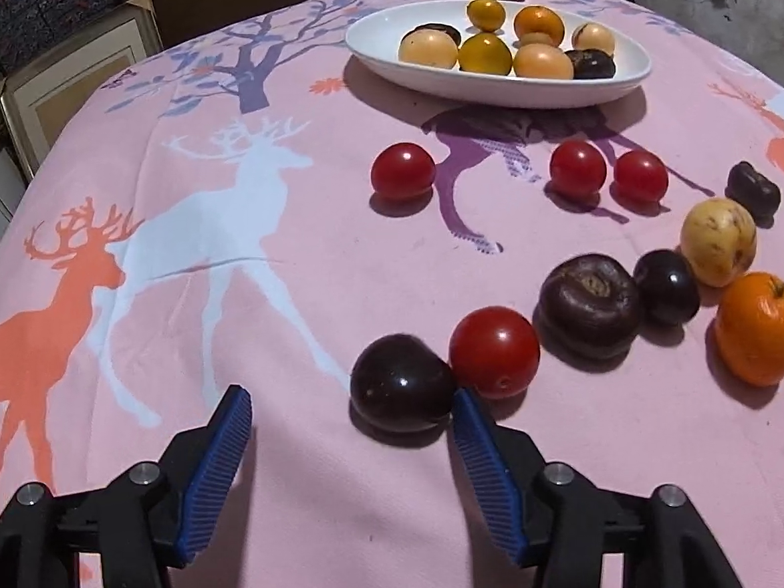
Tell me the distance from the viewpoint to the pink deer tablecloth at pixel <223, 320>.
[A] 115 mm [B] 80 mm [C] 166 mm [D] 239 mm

C

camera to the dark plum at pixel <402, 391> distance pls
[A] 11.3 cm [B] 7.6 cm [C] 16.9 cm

A

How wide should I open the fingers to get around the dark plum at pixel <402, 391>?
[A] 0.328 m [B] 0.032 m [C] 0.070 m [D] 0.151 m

B

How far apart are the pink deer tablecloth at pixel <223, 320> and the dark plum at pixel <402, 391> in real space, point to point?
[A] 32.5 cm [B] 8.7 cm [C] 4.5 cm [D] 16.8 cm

B

